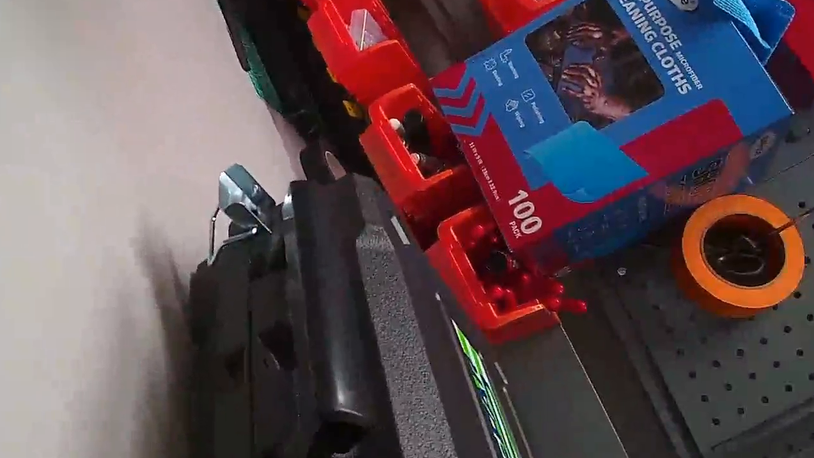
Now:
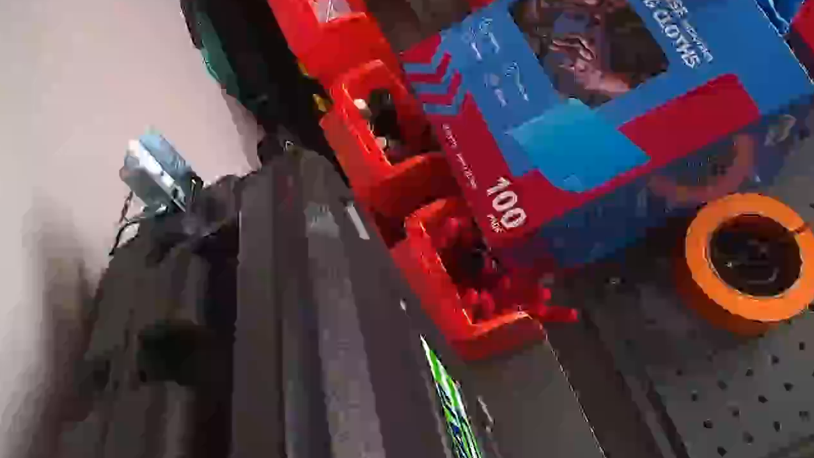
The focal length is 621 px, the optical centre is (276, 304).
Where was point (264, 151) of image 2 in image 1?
[306, 161]
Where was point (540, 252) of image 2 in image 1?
[555, 252]
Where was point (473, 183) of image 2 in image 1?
[496, 195]
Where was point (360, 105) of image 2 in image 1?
[396, 125]
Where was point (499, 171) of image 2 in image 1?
[519, 184]
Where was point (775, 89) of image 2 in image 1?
[755, 114]
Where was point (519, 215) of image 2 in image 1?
[536, 222]
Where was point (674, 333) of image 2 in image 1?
[674, 318]
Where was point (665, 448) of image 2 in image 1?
[667, 420]
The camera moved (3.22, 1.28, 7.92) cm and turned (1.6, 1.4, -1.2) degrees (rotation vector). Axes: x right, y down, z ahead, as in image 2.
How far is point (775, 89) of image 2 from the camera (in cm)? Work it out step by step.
Match in image 1: (755, 114)
Lens distortion: too large to triangulate
Depth by eye ≈ 34.9 cm
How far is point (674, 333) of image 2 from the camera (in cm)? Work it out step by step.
Match in image 1: (674, 318)
Lens distortion: too large to triangulate
Depth by eye ≈ 52.5 cm
